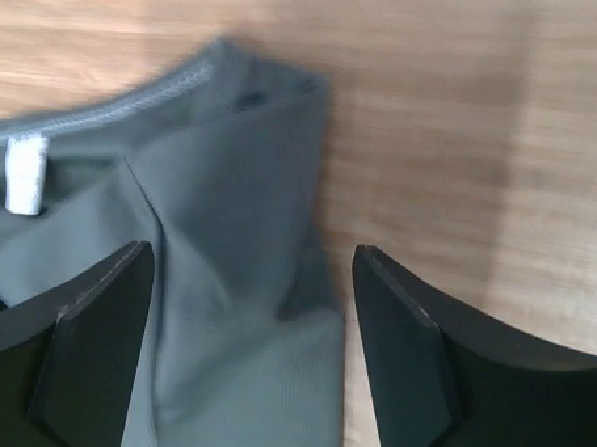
(1) Along the viewing direction, how far away is the grey cloth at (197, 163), in centimetres?
Solution: About 16.5 cm.
(2) Under 5 cm from my fingertips to the white tag? (yes/no)
Solution: No
(3) Right or left: which way to slide the gripper toward the grey cloth?
Solution: I'd say left.
